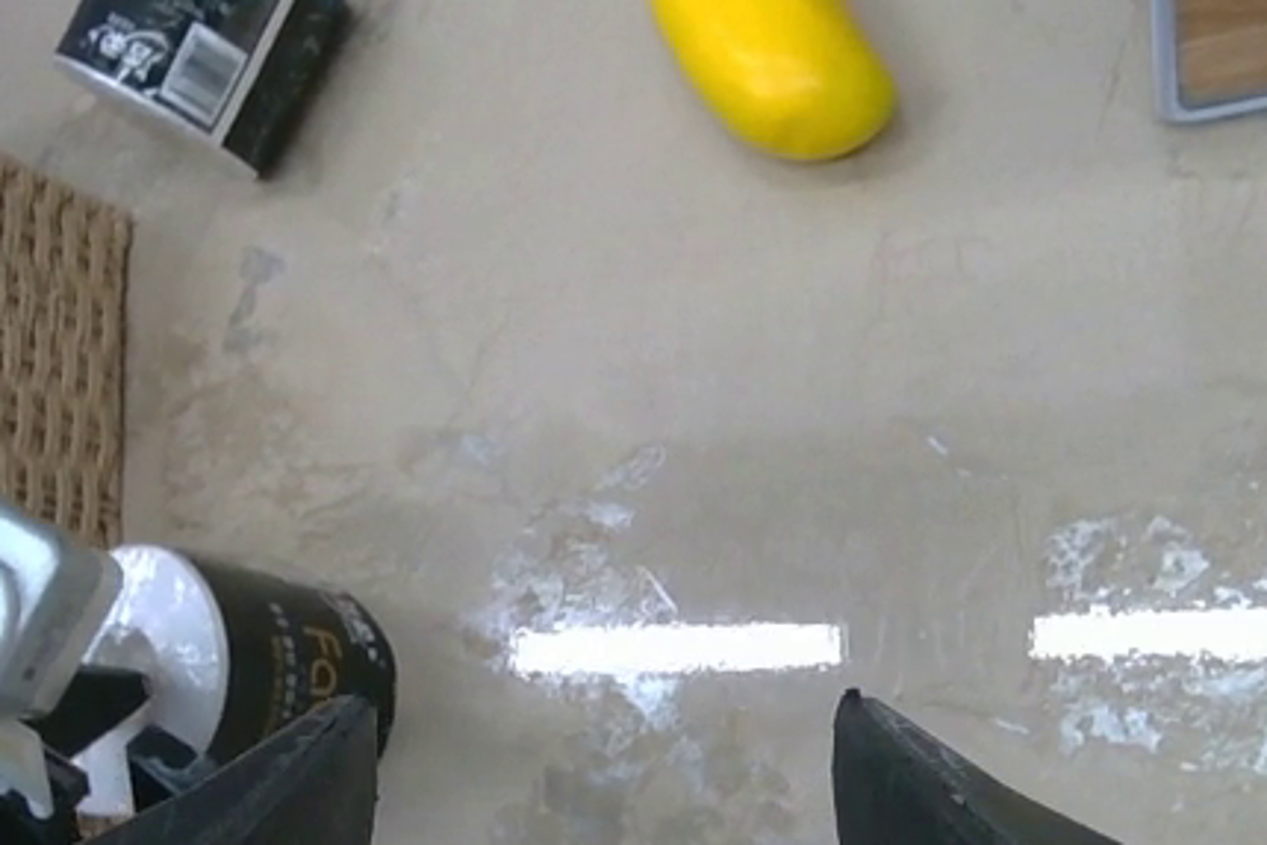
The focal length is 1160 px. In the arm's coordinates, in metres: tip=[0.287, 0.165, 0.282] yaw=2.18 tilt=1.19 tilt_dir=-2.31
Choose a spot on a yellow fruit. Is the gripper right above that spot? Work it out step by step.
Yellow fruit: pixel (752, 13)
Where the gripper would land: (993, 821)
Error right in the image ≈ -0.046 m
Error up in the image ≈ 0.276 m
Image right, in the arm's axes = (cos(yaw), sin(yaw)) = (cos(2.18), sin(2.18)) = (-0.572, 0.820)
Image up, in the arm's axes = (-sin(yaw), cos(yaw)) = (-0.820, -0.572)
Move = error right × image right + error up × image up = -0.046 × (-0.572, 0.820) + 0.276 × (-0.820, -0.572) = (-0.200, -0.196) m
Goal = tip + move = (0.287, 0.165) + (-0.200, -0.196) = (0.087, -0.031) m
Length of the move = √((-0.200)² + (-0.196)²) = 0.280 m
Lined up (within 0.02 m)? 0.280 ≥ 0.02, so no
